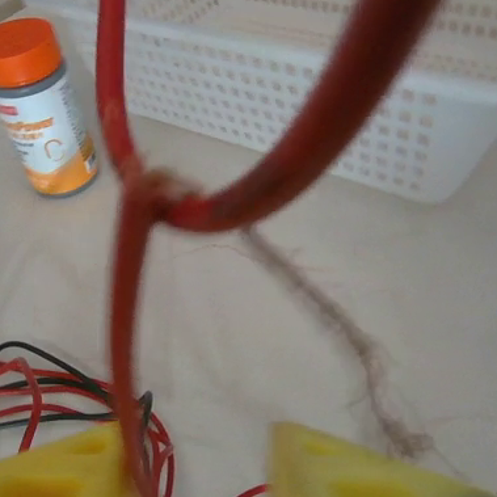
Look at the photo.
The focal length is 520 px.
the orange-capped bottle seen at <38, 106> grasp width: 4.7 cm
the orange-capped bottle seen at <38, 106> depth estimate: 31.3 cm
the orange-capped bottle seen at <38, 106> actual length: 11.4 cm
